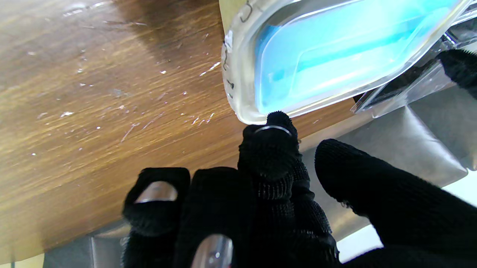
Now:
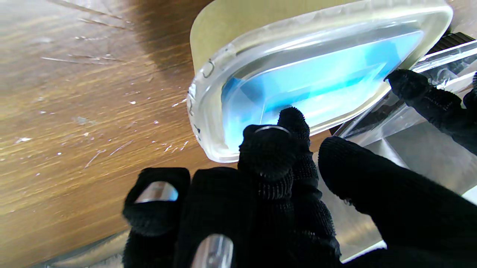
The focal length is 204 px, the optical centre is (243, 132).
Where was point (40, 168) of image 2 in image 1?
[82, 143]
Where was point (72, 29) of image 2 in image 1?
out of view
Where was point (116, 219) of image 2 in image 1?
hidden
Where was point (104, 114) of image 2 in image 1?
[137, 85]
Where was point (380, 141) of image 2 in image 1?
[403, 108]
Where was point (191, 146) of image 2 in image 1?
[217, 117]
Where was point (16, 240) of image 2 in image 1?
[65, 213]
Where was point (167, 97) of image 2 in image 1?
[196, 65]
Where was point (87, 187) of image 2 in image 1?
[123, 161]
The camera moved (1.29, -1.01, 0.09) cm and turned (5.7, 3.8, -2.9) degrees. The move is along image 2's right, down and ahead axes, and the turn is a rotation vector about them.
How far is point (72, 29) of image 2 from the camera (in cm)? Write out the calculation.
In image 1: out of view, so can't triangulate
Estimated depth ≈ 8.8 cm
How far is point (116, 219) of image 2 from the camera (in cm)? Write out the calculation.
In image 1: hidden, so can't triangulate
Estimated depth ≈ 33.2 cm
